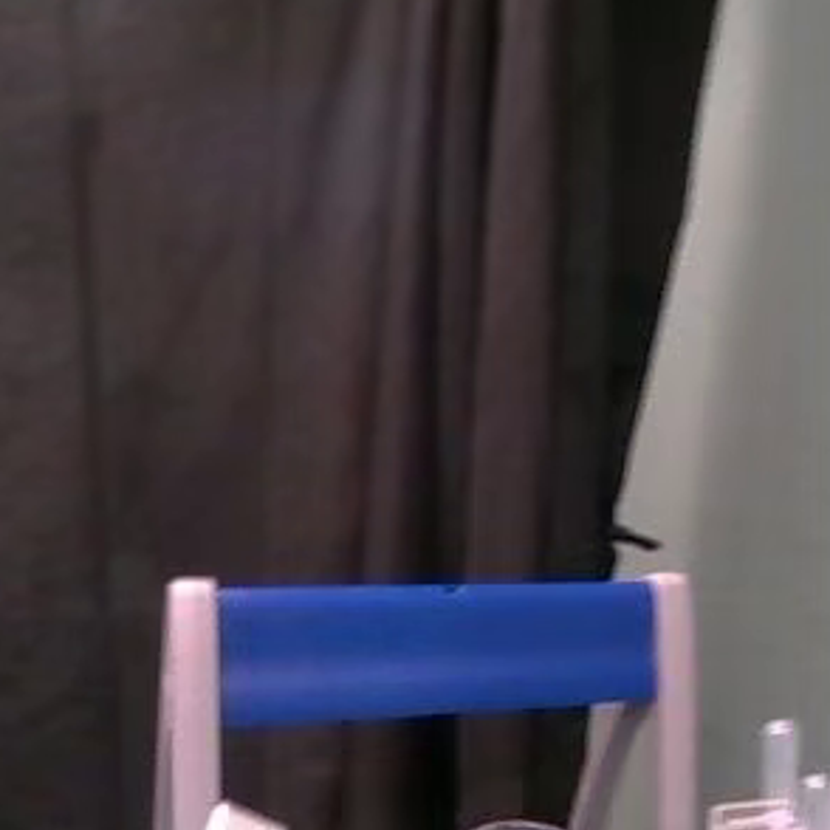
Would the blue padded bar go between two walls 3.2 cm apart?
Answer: no
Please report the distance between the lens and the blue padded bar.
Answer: 58.6 cm
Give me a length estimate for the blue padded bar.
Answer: 25.1 cm
